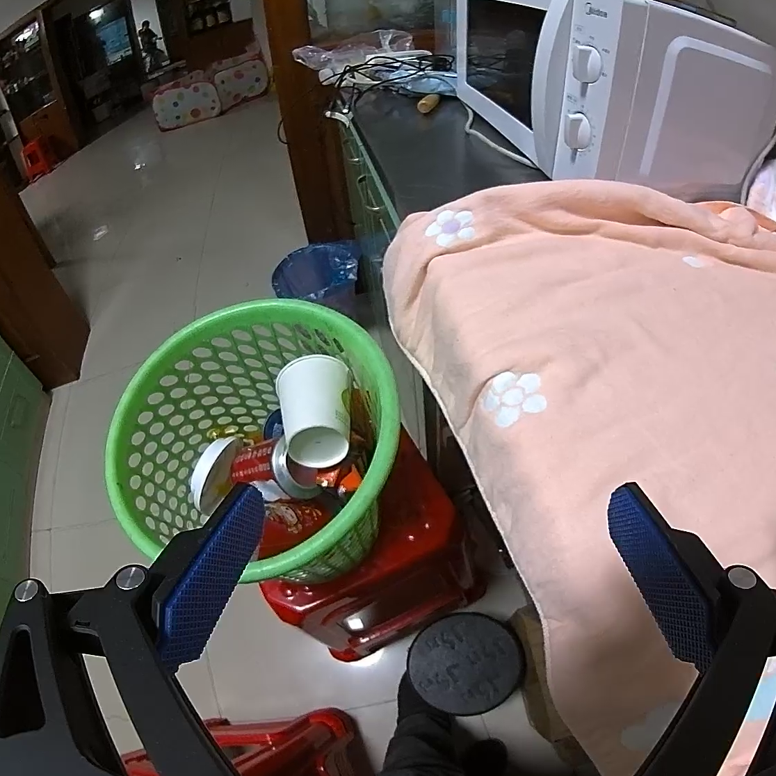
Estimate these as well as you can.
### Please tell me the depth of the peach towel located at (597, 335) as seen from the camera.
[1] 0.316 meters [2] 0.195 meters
1

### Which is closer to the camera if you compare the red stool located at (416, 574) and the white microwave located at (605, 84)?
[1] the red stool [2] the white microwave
2

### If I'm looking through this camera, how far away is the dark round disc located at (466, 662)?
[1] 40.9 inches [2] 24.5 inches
2

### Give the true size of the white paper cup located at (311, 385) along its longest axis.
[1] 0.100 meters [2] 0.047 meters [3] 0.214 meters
1

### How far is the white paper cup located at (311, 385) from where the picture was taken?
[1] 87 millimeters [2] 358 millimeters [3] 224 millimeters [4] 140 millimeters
2

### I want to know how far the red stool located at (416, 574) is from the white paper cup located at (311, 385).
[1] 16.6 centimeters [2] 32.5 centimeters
2

